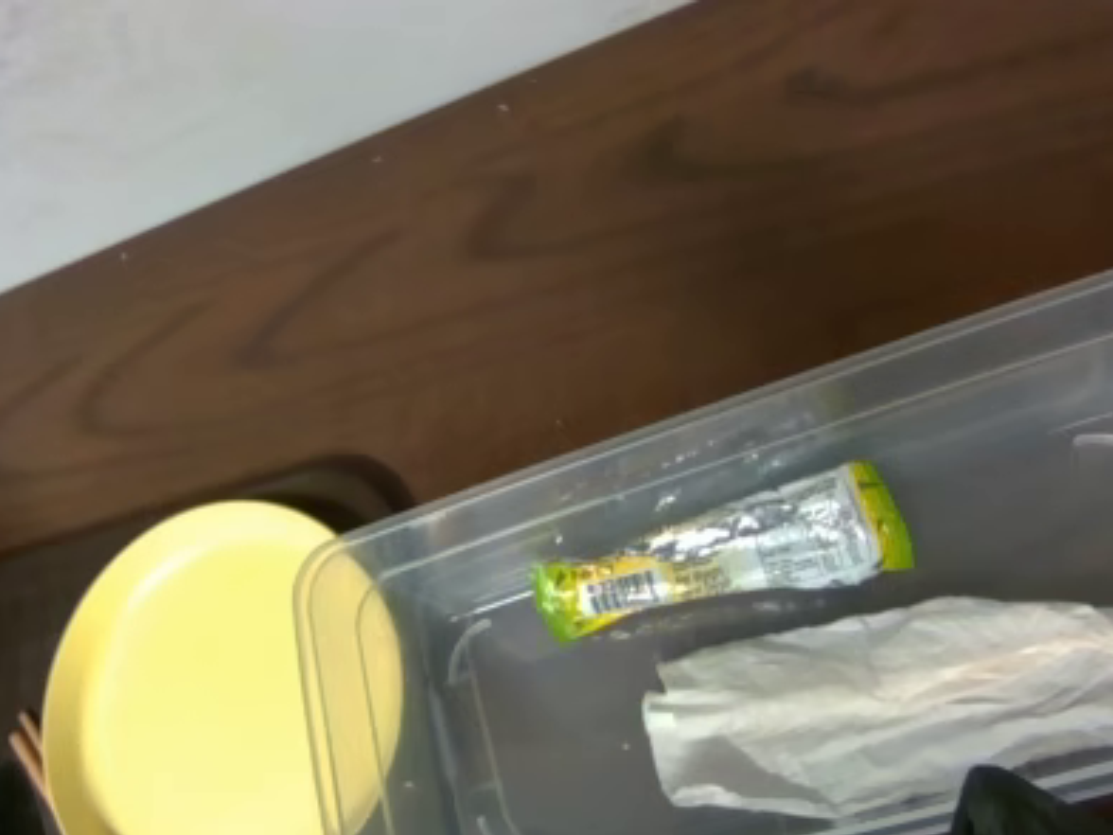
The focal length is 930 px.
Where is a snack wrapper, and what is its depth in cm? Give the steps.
Position in the image: (725, 552)
Edge pixels: (542, 614), (899, 509)
Size in the image = √((899 - 542)² + (614 - 509)²) = 372 px
Real size ≈ 13.4 cm
Depth = focal length × real size / size in the image = 930 × 13.4 / 372 = 33.5 cm
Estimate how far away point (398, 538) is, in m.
0.319
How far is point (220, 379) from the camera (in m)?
0.487
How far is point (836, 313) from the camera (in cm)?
38.8
